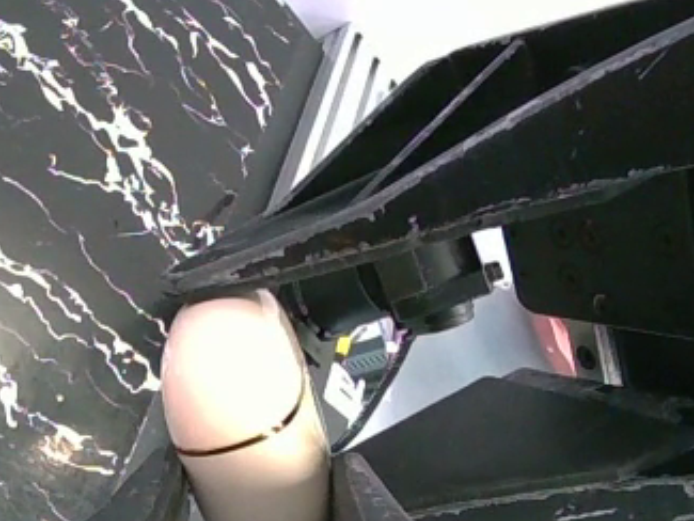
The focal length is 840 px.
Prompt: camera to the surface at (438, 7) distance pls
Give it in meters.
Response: 0.798 m

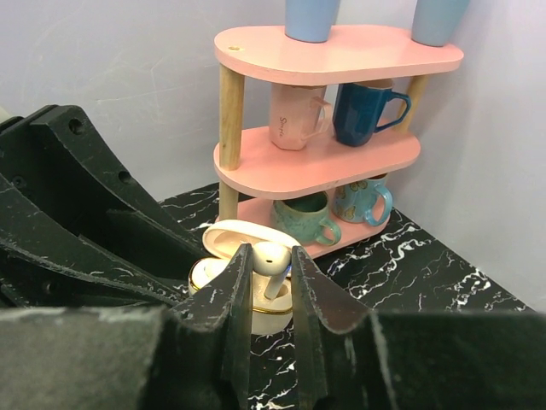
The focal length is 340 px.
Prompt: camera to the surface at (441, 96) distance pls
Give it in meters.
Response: 0.609 m

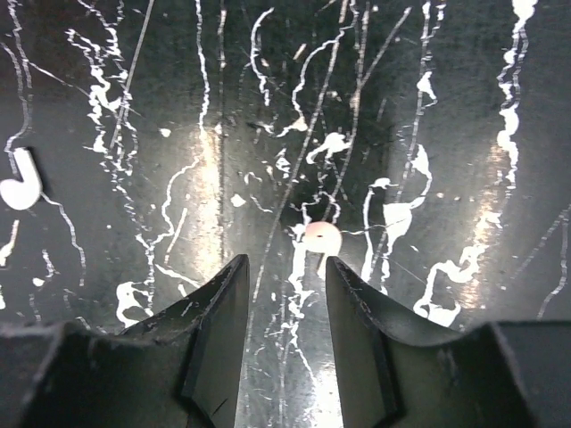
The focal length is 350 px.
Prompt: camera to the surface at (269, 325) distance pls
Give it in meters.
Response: 0.199 m

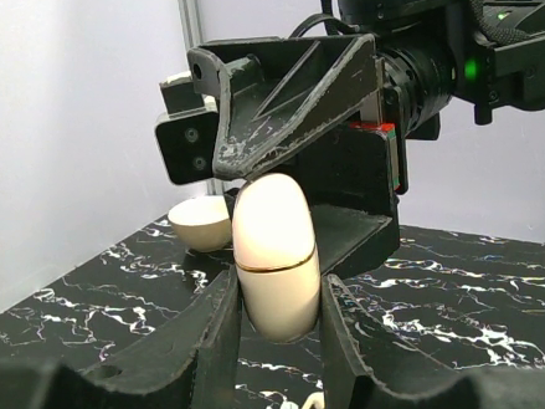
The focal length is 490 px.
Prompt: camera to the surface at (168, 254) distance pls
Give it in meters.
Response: 0.785 m

